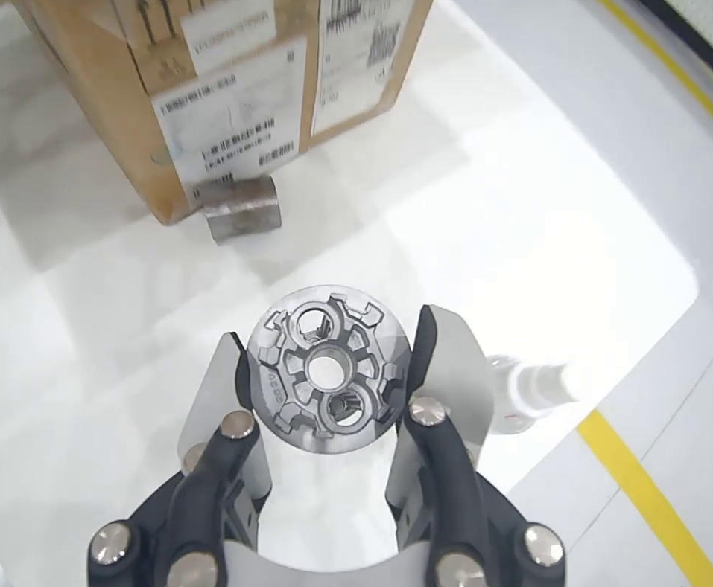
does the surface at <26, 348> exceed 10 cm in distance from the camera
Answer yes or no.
Yes.
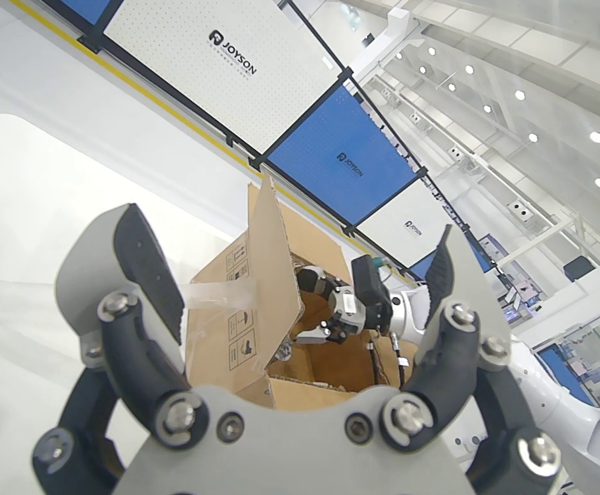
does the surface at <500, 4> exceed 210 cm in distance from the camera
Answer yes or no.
Yes.
